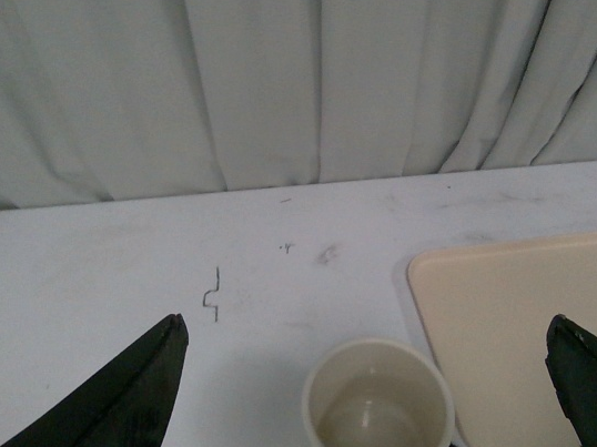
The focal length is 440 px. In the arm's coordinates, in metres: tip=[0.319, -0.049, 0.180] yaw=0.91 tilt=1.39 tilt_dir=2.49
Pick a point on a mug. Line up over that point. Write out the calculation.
Mug: pixel (377, 409)
Spot straight below the gripper: below the picture
Error right in the picture ~ 0.037 m
Error up in the picture ~ 0.112 m
Picture right, in the arm's axes = (cos(yaw), sin(yaw)) = (cos(0.91), sin(0.91)) = (0.614, 0.790)
Picture up, in the arm's axes = (-sin(yaw), cos(yaw)) = (-0.790, 0.614)
Move = error right * picture right + error up * picture up = 0.037 * (0.614, 0.790) + 0.112 * (-0.790, 0.614) = (-0.066, 0.098) m
Target = tip + move = (0.319, -0.049) + (-0.066, 0.098) = (0.253, 0.049) m
Distance to move = sqrt((-0.066)**2 + 0.098**2) = 0.118 m
Lined up before moving (within 0.02 m)? 0.118 >= 0.02, so no
